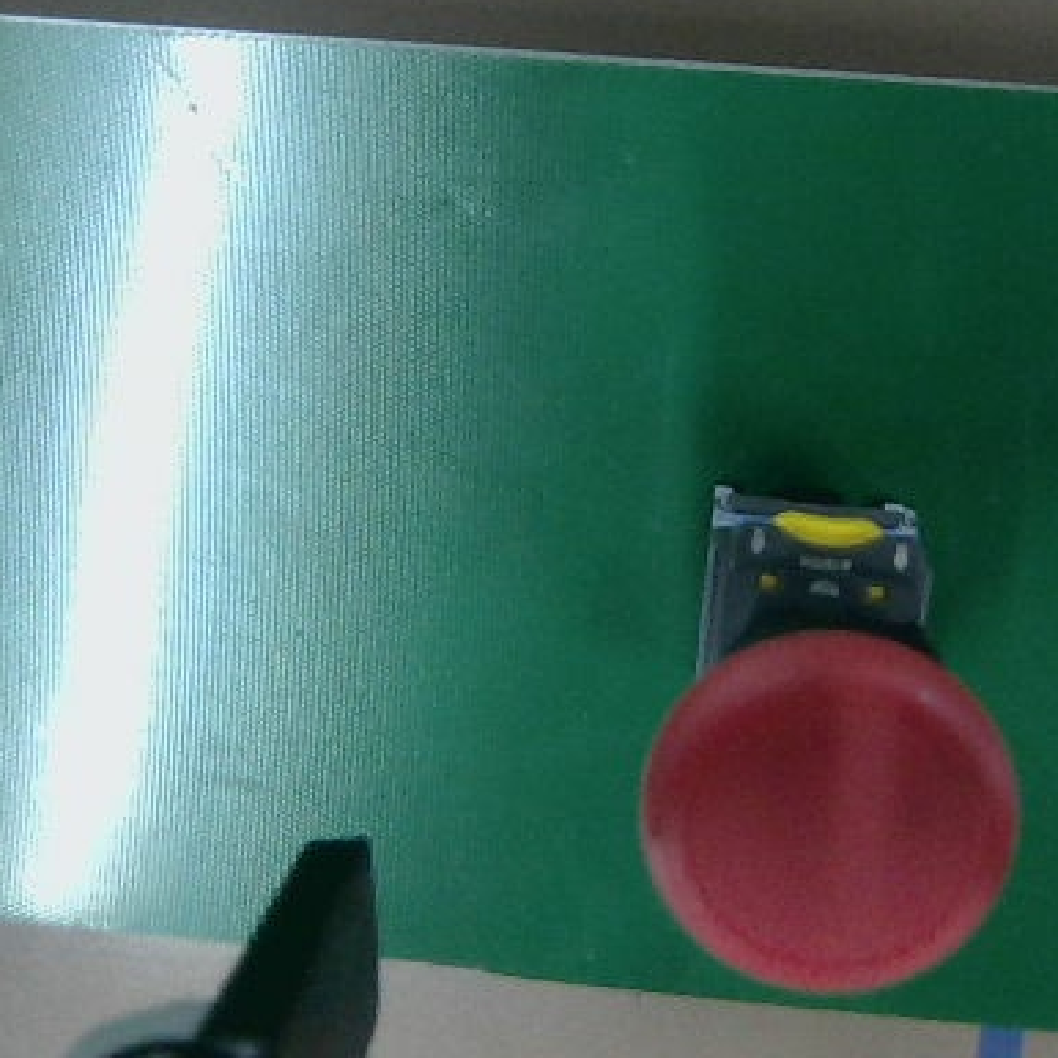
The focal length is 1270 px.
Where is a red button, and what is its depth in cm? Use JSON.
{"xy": [831, 785], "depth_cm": 15.5}
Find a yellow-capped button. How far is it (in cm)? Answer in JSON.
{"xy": [820, 530], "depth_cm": 18.1}
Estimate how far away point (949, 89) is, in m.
0.186
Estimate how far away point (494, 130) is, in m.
0.192
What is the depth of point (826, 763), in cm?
15.5
